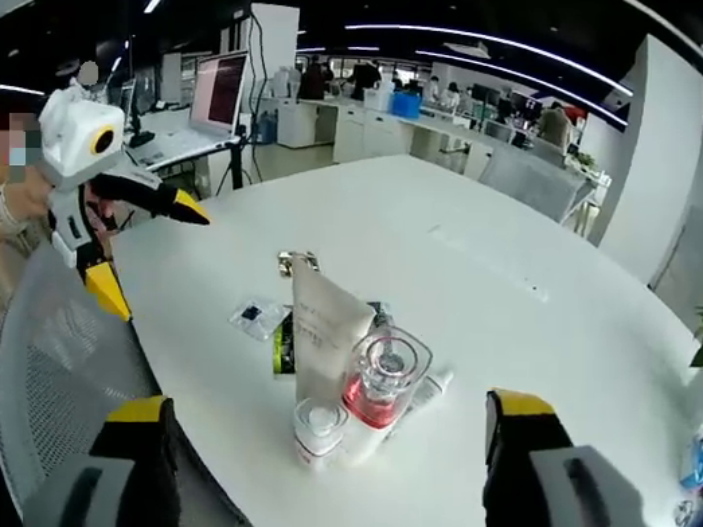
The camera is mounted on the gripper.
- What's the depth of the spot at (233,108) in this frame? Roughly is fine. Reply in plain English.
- Around 58 centimeters.
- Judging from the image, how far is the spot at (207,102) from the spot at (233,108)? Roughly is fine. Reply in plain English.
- It comes to 17 centimeters.
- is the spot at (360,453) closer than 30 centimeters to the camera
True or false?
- True.
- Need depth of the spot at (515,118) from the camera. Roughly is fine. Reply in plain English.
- Approximately 364 centimeters.
